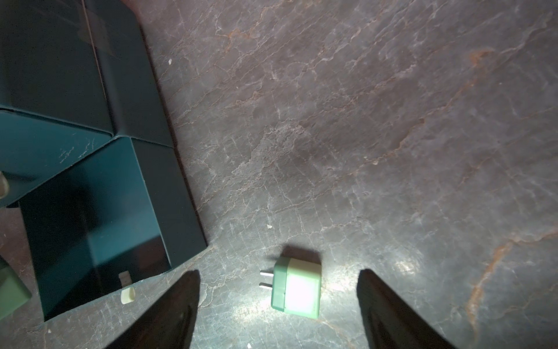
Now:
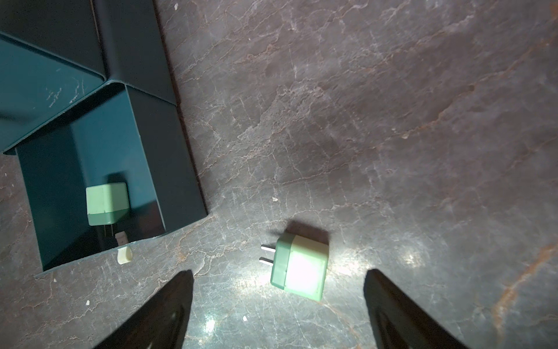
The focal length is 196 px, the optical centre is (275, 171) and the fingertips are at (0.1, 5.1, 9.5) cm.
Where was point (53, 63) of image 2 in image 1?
[70, 129]
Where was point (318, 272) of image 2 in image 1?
[314, 291]
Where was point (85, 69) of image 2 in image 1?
[96, 130]
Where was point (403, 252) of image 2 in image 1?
[386, 264]
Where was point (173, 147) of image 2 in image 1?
[173, 187]
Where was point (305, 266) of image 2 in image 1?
[301, 287]
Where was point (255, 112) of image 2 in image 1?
[246, 149]
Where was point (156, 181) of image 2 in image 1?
[159, 217]
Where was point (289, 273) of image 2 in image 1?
[287, 295]
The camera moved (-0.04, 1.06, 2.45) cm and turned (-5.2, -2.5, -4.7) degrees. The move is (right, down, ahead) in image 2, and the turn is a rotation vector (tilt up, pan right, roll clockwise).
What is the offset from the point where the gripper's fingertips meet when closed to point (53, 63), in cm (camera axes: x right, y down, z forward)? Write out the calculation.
Same point in image 1: (70, 129)
Lens distortion: small
Corrected for the turn = (70, 129) rotated by (5.2, 2.5, 4.7) degrees = (87, 96)
Parallax in x = 87 - 53 = 34 px
Pixels from centre = 87 - 275 = -188 px
Depth = (focal length · move right - pixels from centre · move ahead) / parallax = (196 · (-0.04) - (-188) · 2.45) / 34 = (-7.84 - (-460.6)) / 34 = 452.76 / 34 = 13.3 cm
Right of the camera ≈ -15.2 cm
Down from the camera ≈ -6.9 cm
Offset = (right, down, depth) - fingertips = (-15.2, -6.9, 13.3) - (0.1, 5.1, 9.5) = (-15.3, -12.0, 3.8) cm
Would the fingertips close on that exact spot? no
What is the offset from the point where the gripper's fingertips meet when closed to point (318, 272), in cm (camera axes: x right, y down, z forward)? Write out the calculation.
Same point in image 1: (314, 291)
Lens distortion: small
Corrected for the turn = (314, 291) rotated by (5.2, 2.5, 4.7) degrees = (312, 272)
Parallax in x = 312 - 318 = -6 px, too small to triangulate
Depth by eye ≈ 16.2 cm
Right of the camera ≈ 3.6 cm
Down from the camera ≈ 7.9 cm
Offset = (right, down, depth) - fingertips = (3.6, 7.9, 16.2) - (0.1, 5.1, 9.5) = (3.5, 2.8, 6.7) cm
Would the fingertips close on that exact spot? no
